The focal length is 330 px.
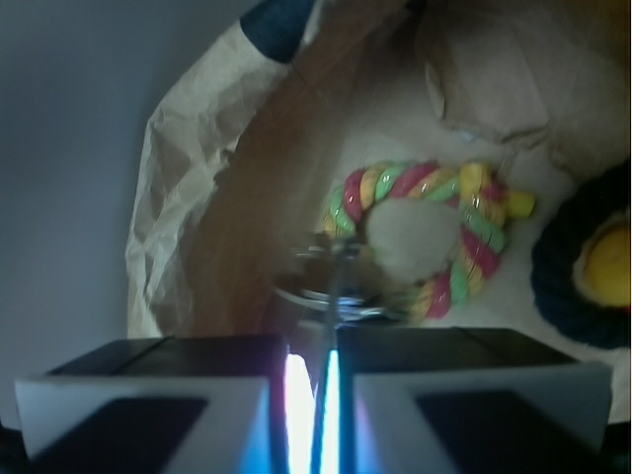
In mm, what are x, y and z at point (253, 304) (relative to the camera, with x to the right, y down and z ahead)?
(-27, 36, 185)

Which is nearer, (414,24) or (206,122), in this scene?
(206,122)

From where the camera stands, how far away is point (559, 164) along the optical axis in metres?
0.14

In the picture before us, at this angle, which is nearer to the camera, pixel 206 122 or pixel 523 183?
pixel 206 122

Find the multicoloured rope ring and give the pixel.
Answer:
(431, 237)

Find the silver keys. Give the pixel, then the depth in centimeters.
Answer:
(336,280), 18.1 centimeters

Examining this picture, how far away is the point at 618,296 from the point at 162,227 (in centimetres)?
17.8

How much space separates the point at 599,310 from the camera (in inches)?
5.13

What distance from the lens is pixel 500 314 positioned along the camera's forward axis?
154mm

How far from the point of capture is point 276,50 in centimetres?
7.8

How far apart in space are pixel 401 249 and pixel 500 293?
0.169 ft

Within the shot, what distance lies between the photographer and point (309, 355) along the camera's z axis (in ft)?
0.62

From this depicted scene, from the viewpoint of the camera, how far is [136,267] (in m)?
0.10

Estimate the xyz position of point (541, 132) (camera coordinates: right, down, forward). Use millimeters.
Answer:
(109, -50, 140)

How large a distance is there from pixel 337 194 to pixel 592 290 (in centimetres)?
12.3

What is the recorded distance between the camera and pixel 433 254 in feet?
0.54

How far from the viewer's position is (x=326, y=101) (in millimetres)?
164

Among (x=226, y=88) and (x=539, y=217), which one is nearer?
(x=226, y=88)

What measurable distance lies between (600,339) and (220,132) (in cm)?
17.6
